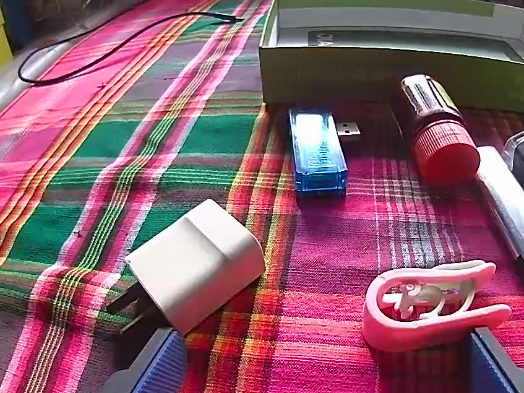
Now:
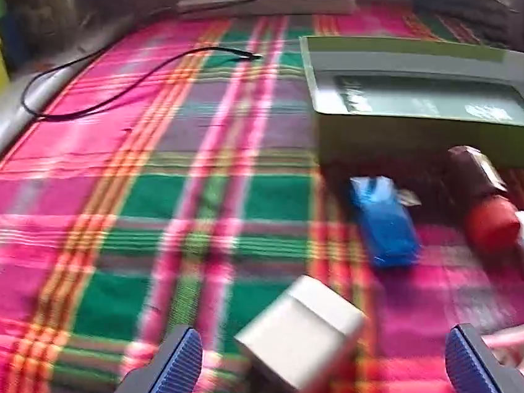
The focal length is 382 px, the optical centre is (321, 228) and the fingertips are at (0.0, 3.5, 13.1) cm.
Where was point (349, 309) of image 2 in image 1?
[240, 230]
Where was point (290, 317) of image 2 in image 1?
[179, 238]
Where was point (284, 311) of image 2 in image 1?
[174, 232]
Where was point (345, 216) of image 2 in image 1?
[281, 149]
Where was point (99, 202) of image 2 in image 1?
[59, 147]
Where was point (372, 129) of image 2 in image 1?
[317, 63]
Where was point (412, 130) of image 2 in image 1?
[361, 63]
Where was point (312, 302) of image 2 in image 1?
[202, 224]
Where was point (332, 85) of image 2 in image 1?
[304, 39]
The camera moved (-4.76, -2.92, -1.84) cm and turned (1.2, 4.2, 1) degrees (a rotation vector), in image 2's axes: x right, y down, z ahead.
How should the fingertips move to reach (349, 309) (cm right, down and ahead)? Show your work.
Match in image 1: (240, 230)
Lens distortion: small
Corrected for the turn = (240, 230) rotated by (-1.2, -4.2, -1) degrees = (210, 240)
Disparity in x = 210 − 349 = -139 px
Pixels from centre = 210 − 321 = -111 px
Depth = (focal length × move right − pixels from centre × move ahead) ÷ disparity = (382 × (-4.76) − (-111) × (-1.84)) ÷ (-139) = (-1818.32 − 204.24) ÷ (-139) = -2022.56 ÷ (-139) = 14.6 cm
Right of the camera = (x − centre x) × depth ÷ focal length = (349 − 321) × 14.6 ÷ 382 = 1.1 cm
Down from the camera = (y − centre y) × depth ÷ focal length = (309 − 228) × 14.6 ÷ 382 = 3.1 cm
Offset = (right, down, depth) − fingertips = (1.1, 3.1, 14.6) − (0.0, 3.5, 13.1) = (1.1, -0.4, 1.5) cm
Between the fingers? maybe
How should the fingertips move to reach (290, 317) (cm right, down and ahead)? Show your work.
Match in image 1: (179, 238)
Lens distortion: small
Corrected for the turn = (179, 238) rotated by (-1.2, -4.2, -1) degrees = (146, 249)
Disparity in x = 146 − 290 = -144 px
Pixels from centre = 146 − 321 = -175 px
Depth = (focal length × move right − pixels from centre × move ahead) ÷ disparity = (382 × (-4.76) − (-175) × (-1.84)) ÷ (-144) = (-1818.32 − 322) ÷ (-144) = -2140.32 ÷ (-144) = 14.9 cm
Right of the camera = (x − centre x) × depth ÷ focal length = (290 − 321) × 14.9 ÷ 382 = -1.2 cm
Down from the camera = (y − centre y) × depth ÷ focal length = (317 − 228) × 14.9 ÷ 382 = 3.5 cm
Offset = (right, down, depth) − fingertips = (-1.2, 3.5, 14.9) − (0.0, 3.5, 13.1) = (-1.2, 0.0, 1.8) cm
Between the fingers? no
